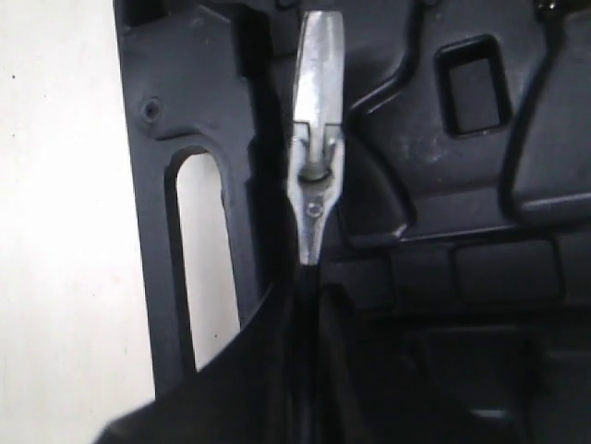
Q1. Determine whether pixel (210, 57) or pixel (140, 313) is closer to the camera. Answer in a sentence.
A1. It's pixel (210, 57).

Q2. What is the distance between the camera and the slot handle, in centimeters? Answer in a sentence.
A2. The slot handle sits about 18.7 centimeters away.

